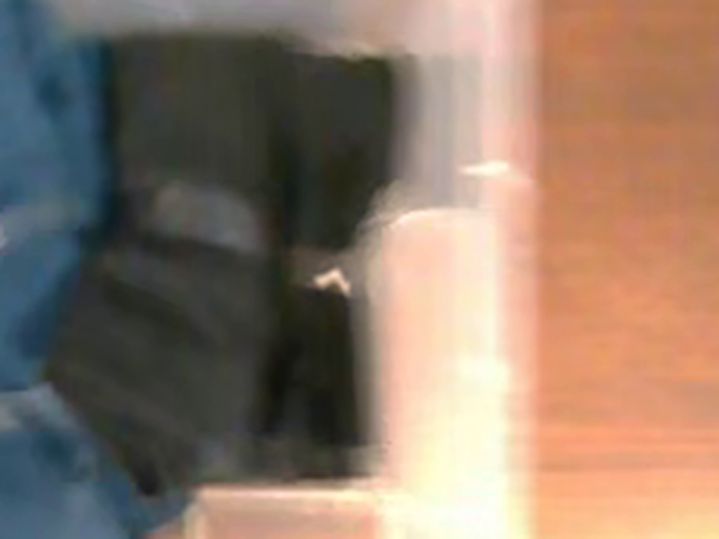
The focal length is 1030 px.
[request] How far off is the spot at x=137, y=140 from whoever took this picture? (in cm) No need to be exact.
[reply] 35 cm
[request] How far off is the spot at x=370, y=70 from whoever took this picture? (in cm) No need to be exact.
[reply] 36 cm
[request] How far off is the spot at x=679, y=427 from whoever took this picture? (in cm) No need to be exact.
[reply] 41 cm
[request] How far off is the spot at x=638, y=323 from whoever took this picture? (in cm) No need to be exact.
[reply] 41 cm
[request] How far off is the spot at x=111, y=174 from whoever took this picture? (in cm) No need to be exact.
[reply] 35 cm
[request] How far off is the spot at x=39, y=370 from whoever took this picture? (in cm) No need to be exact.
[reply] 33 cm
[request] What is the distance between the camera and the spot at x=171, y=442? (in cm) No need to be exact.
[reply] 33 cm
